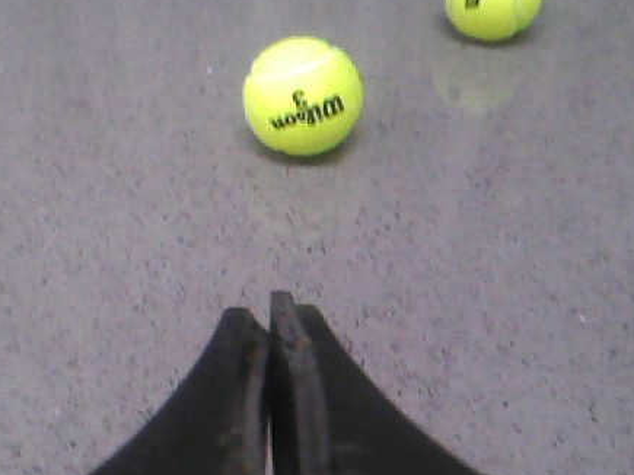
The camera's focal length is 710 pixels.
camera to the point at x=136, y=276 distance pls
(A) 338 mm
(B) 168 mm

A

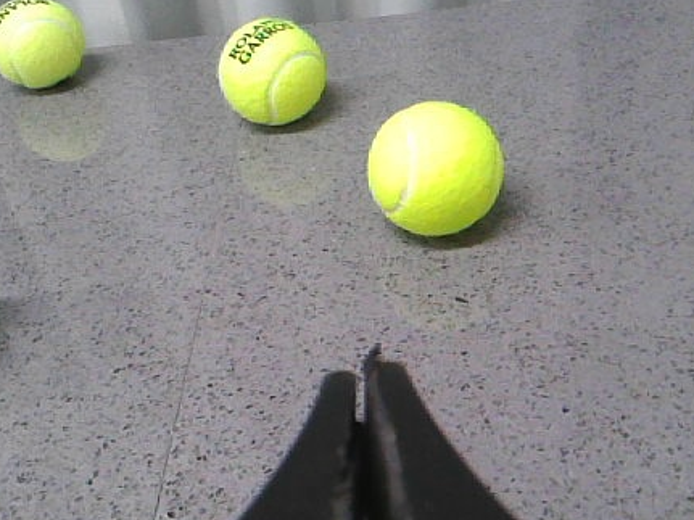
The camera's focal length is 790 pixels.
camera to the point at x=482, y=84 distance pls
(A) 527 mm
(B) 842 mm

A

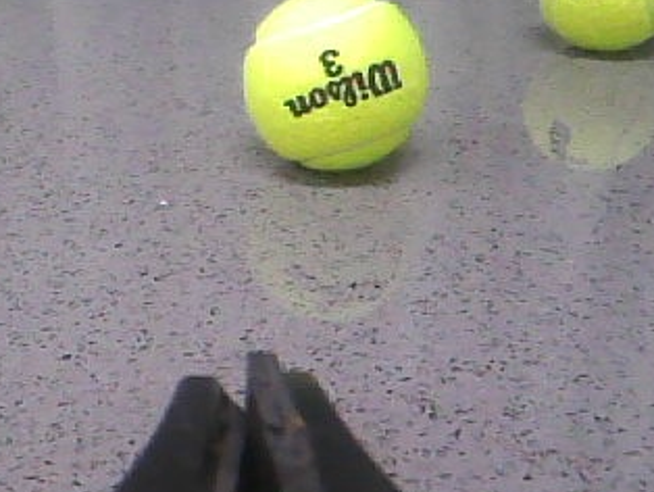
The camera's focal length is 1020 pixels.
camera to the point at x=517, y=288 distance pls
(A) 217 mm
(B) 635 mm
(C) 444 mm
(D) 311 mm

D

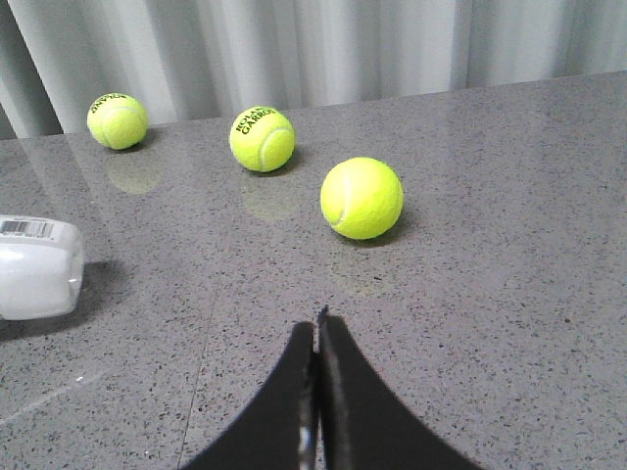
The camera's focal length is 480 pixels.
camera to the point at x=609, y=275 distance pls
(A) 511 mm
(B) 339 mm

B

